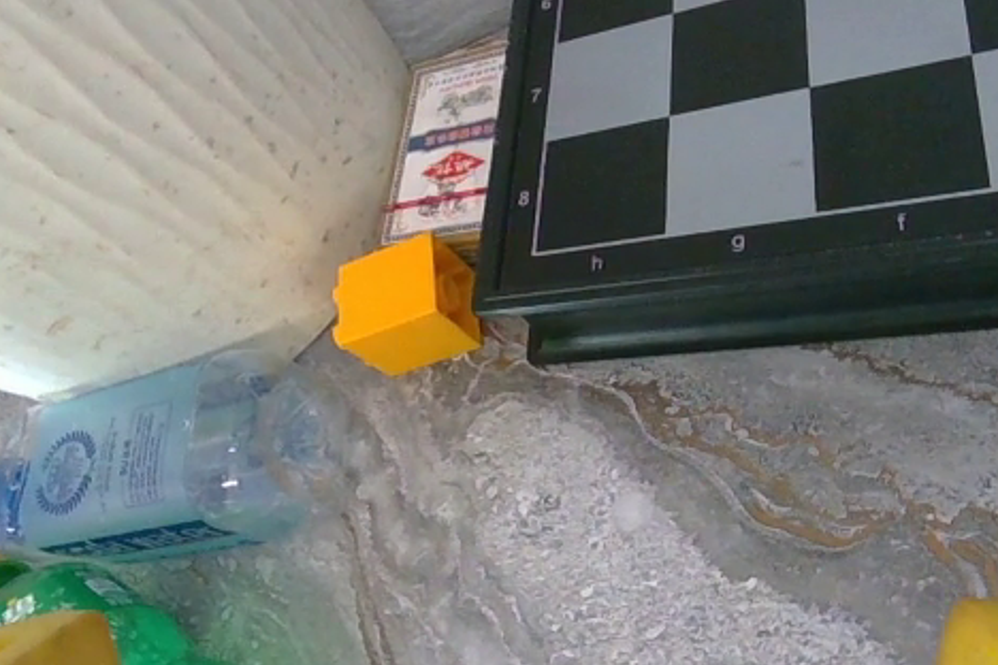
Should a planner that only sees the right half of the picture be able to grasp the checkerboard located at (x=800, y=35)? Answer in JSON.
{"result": "yes"}

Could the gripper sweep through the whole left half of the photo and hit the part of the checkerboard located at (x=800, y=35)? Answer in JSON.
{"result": "no"}

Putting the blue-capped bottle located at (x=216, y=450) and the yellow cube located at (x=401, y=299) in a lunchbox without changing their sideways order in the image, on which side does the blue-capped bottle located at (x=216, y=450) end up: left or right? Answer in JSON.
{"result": "left"}

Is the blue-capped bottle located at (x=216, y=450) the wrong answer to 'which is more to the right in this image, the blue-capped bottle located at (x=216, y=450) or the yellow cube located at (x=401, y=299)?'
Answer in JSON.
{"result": "yes"}

